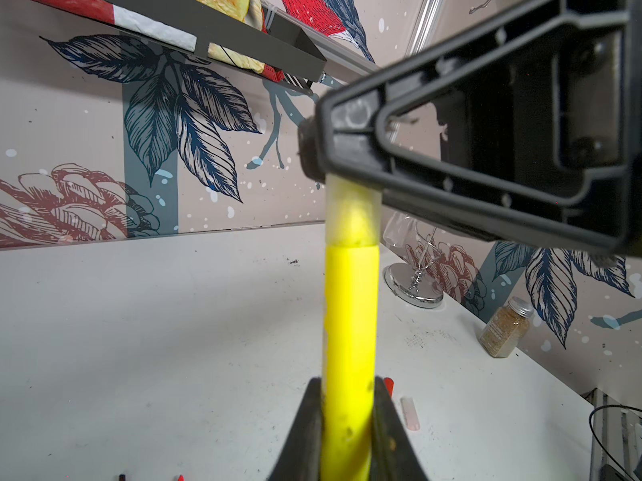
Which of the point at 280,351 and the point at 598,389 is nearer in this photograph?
the point at 280,351

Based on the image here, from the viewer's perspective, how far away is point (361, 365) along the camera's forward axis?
0.220 feet

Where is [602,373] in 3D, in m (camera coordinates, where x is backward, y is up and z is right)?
(-0.516, -0.259, 0.584)

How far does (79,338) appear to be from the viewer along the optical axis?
1.154 feet

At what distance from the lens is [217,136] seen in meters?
0.58

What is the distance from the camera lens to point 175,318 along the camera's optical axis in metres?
0.41

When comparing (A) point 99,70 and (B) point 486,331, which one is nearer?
(A) point 99,70

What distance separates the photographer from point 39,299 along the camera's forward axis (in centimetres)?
38.2

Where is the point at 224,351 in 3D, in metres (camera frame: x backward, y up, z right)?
(-0.386, -0.142, -0.129)

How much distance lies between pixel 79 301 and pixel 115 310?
4.6 centimetres

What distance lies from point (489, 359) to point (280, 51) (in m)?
0.64

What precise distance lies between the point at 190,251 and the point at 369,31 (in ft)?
2.09

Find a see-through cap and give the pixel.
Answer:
(352, 208)

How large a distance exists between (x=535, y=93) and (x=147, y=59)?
1.874 ft

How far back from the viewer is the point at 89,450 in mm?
268

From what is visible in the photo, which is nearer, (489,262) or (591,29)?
(591,29)

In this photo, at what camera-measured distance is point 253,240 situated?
25.24 inches

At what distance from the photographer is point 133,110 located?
482 mm
